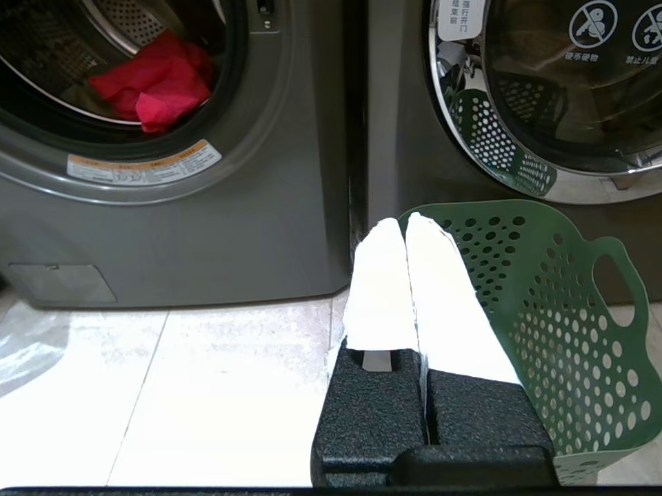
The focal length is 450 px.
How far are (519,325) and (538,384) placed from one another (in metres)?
0.106

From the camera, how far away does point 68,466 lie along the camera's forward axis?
0.724m

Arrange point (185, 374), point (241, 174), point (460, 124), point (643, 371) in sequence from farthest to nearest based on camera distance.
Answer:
point (185, 374) > point (241, 174) > point (460, 124) > point (643, 371)

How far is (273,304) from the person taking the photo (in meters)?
0.923

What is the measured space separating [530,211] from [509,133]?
14.4 centimetres

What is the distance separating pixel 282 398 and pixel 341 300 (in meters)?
0.231

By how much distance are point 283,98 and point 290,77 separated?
0.031 m

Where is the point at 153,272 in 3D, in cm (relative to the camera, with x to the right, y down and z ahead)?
(-32.0, 4.4, 84.1)

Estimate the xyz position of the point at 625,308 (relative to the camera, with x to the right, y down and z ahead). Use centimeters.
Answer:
(60.7, 12.6, 87.4)

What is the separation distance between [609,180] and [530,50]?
23.6cm

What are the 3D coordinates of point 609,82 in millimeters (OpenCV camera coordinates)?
(354, -212, 540)

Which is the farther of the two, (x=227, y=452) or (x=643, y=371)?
(x=227, y=452)

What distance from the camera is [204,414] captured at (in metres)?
0.772

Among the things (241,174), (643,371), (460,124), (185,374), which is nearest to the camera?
(643,371)

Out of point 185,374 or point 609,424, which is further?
point 185,374

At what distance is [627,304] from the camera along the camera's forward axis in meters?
0.868

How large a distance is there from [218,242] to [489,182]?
1.515 ft

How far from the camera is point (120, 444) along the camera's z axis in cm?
74.3

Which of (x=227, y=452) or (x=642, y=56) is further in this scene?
(x=227, y=452)

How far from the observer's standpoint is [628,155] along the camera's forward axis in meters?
0.603

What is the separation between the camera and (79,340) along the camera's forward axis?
0.891 m

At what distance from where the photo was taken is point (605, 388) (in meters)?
0.535

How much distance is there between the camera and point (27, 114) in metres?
0.688
